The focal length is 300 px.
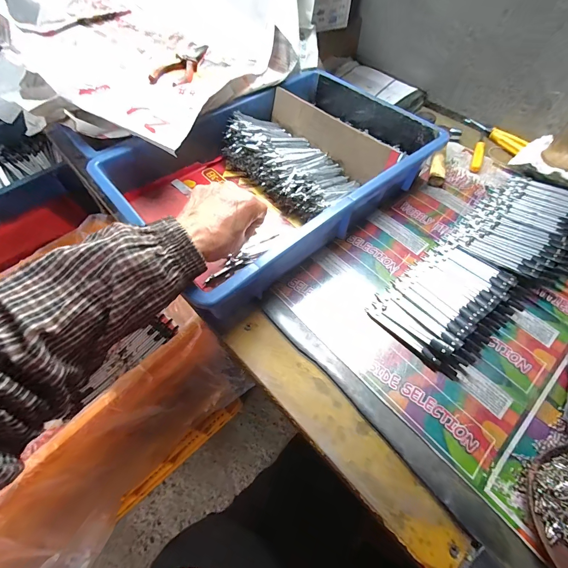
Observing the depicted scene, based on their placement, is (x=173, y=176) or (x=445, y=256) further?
(x=173, y=176)

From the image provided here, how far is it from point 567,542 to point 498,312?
0.677ft

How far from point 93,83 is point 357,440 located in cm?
55.5

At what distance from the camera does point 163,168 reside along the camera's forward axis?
454 mm

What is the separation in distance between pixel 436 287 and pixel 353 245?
4.71 inches

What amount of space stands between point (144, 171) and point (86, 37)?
0.238m

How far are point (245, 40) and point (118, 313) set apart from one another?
0.525m

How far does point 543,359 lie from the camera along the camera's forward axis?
0.330 metres

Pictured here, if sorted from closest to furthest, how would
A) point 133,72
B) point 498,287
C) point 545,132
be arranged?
point 498,287 < point 133,72 < point 545,132

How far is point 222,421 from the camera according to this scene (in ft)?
2.842

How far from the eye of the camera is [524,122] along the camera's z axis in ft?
1.696

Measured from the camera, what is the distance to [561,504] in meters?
0.247

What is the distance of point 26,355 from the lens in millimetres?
207

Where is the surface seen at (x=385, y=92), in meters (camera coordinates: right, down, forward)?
(0.200, -0.377, 0.580)

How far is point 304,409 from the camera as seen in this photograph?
30.3cm

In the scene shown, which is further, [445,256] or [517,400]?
[445,256]

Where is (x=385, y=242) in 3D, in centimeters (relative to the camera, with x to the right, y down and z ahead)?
(14.5, -6.0, 42.3)

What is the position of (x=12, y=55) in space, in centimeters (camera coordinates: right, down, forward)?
(-35.4, -29.9, 38.5)

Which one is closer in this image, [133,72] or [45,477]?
[45,477]

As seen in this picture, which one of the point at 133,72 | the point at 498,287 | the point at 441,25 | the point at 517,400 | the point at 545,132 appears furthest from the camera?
the point at 441,25

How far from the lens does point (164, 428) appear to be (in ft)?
1.969

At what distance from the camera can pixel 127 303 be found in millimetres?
239

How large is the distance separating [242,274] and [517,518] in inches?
12.86
